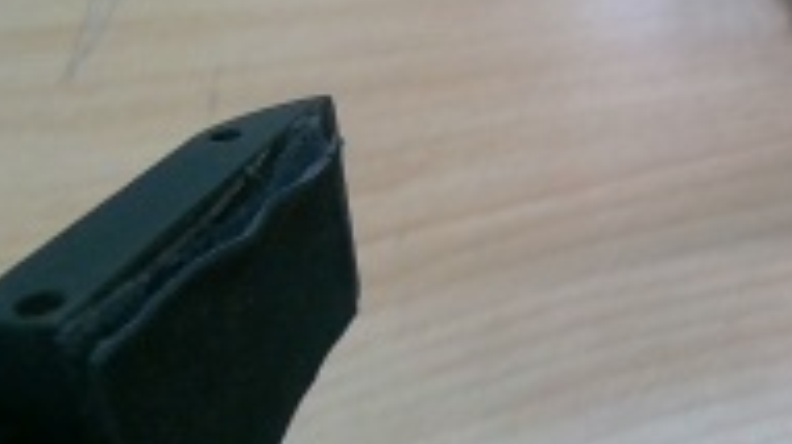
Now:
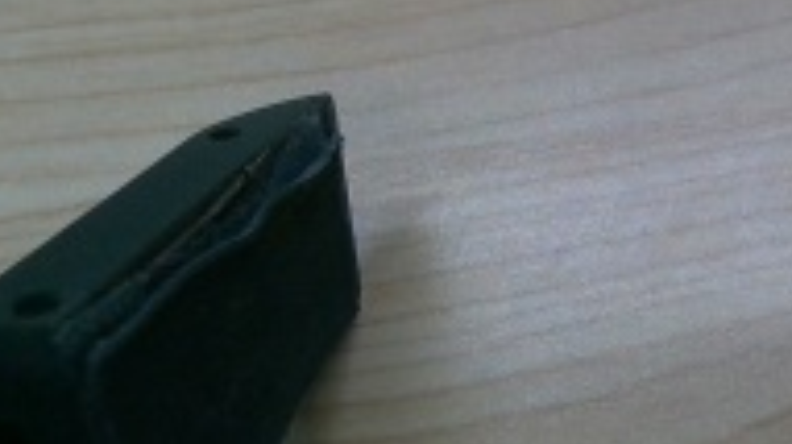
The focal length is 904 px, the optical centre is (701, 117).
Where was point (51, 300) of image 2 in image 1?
on the gripper
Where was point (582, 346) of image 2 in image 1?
out of view
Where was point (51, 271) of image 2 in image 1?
on the gripper
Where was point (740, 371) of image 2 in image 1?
out of view
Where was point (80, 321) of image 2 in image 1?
on the gripper
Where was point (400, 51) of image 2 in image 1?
out of view
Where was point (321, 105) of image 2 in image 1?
on the gripper
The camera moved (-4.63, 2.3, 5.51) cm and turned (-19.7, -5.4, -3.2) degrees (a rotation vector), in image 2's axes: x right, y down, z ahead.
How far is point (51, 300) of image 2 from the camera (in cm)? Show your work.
Match in image 1: it moves with the camera, so can't triangulate
Depth ≈ 5.6 cm
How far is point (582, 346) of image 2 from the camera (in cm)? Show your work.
Match in image 1: out of view, so can't triangulate
Depth ≈ 9.7 cm
